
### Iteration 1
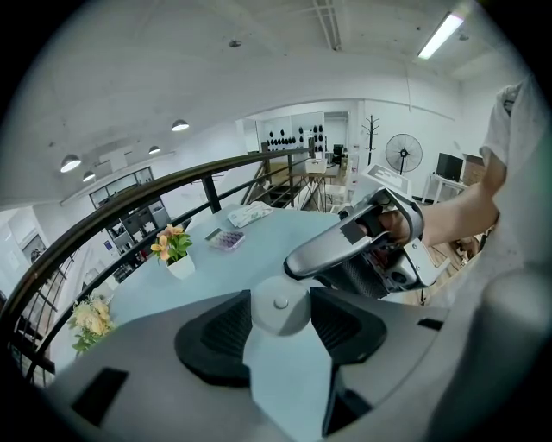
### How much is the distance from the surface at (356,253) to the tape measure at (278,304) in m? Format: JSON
{"answer_m": 0.077}

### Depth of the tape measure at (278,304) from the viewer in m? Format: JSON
{"answer_m": 0.089}

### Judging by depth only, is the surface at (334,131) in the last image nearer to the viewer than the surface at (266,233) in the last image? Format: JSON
{"answer": false}


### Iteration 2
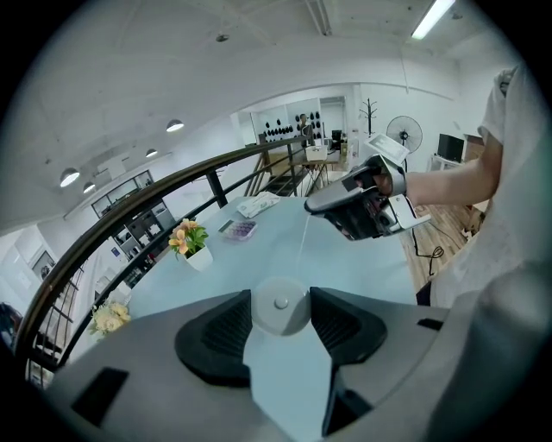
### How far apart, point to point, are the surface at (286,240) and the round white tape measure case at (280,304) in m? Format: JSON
{"answer_m": 0.312}

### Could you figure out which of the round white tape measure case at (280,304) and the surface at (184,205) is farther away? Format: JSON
{"answer": "surface at (184,205)"}

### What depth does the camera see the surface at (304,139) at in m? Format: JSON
{"answer_m": 2.191}


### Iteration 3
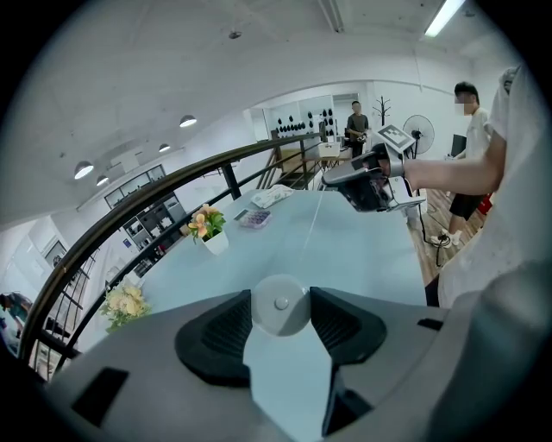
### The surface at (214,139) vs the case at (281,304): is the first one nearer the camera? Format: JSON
{"answer": false}

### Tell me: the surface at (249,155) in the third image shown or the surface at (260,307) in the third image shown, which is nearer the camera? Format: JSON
{"answer": "surface at (260,307) in the third image shown"}

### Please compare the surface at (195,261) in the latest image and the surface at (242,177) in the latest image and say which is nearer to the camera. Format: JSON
{"answer": "surface at (195,261) in the latest image"}

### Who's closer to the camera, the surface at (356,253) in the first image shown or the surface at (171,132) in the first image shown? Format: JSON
{"answer": "surface at (356,253) in the first image shown"}

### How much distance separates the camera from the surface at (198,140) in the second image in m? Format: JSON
{"answer_m": 3.682}

